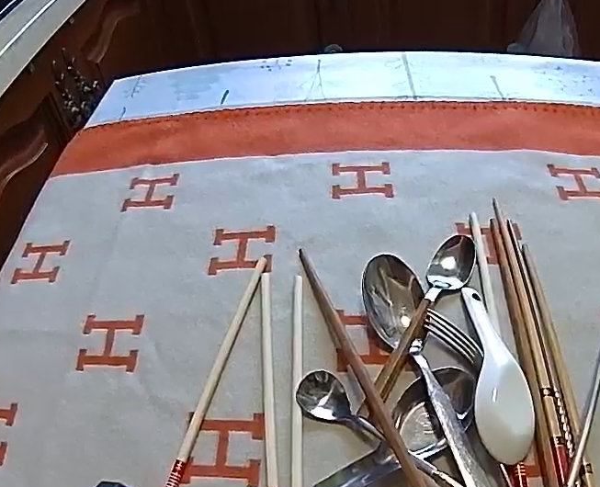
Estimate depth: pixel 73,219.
18.0 in from the camera.
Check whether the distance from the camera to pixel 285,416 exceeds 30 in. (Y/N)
N
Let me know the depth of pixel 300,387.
Estimated at 12.2 in.
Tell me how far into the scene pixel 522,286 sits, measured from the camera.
Around 13.3 in.
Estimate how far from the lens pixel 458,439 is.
Maybe 10.8 in.
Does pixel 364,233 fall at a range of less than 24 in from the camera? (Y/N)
Y
